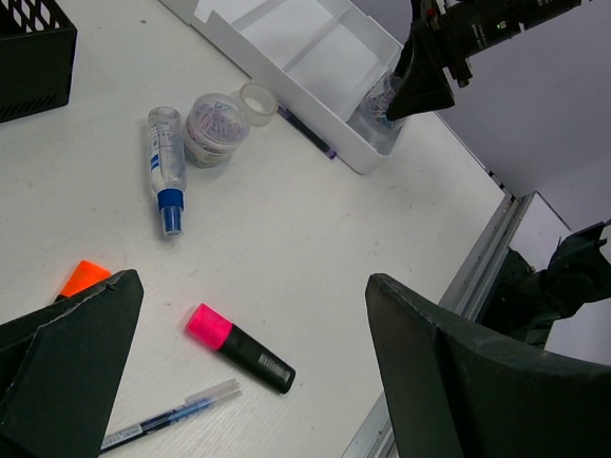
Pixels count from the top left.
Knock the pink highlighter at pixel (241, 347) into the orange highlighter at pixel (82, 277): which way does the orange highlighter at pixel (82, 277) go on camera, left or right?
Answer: left
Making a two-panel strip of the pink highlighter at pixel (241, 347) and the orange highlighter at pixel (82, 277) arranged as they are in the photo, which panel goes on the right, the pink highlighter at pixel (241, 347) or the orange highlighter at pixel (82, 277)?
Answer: the pink highlighter
